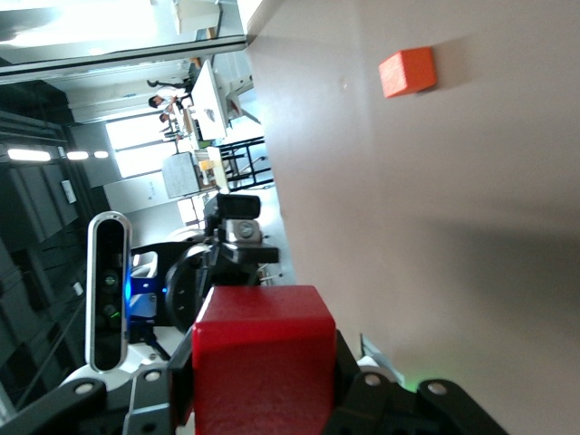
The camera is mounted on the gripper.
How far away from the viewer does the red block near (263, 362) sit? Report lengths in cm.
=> 12.2 centimeters
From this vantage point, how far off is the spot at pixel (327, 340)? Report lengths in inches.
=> 4.9 inches
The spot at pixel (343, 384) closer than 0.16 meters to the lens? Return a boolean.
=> true
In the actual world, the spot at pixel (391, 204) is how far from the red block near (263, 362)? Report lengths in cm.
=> 54.8 centimeters
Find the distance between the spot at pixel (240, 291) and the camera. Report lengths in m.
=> 0.160 meters
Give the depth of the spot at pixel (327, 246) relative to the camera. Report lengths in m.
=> 0.996 meters
